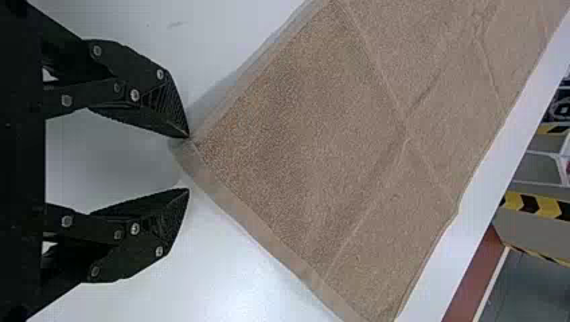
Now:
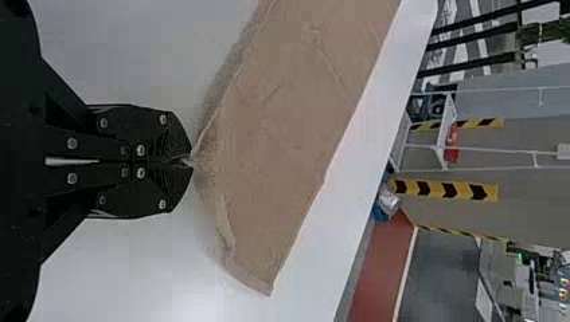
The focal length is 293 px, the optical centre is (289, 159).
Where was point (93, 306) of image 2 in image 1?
[116, 311]
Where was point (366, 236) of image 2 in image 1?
hidden
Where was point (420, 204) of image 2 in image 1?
[520, 222]
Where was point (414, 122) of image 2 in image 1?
hidden
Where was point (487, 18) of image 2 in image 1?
out of view
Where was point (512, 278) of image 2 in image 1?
out of view
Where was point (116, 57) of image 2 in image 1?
out of view
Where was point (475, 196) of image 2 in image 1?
out of view
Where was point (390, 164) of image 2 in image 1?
hidden
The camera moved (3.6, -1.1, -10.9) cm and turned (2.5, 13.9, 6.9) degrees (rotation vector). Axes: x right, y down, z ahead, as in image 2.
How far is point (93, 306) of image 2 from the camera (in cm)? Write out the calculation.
In image 1: (116, 311)
Lens distortion: small
Corrected for the turn = (116, 311) rotated by (-2.5, -13.9, -6.9) degrees = (21, 390)
Disparity in y = 390 - 306 = 84 px
Pixels from centre = 390 - 159 = 231 px
Depth = (focal length * move down - pixels from centre * move ahead) / disparity = (293 * (-1.1) - 231 * (-10.9)) / 84 = (-322.3 - (-2517.9)) / 84 = 2195.6 / 84 = 26.1 cm
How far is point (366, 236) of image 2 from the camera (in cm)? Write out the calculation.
In image 1: hidden, so can't triangulate
Depth by eye ~ 229.7 cm
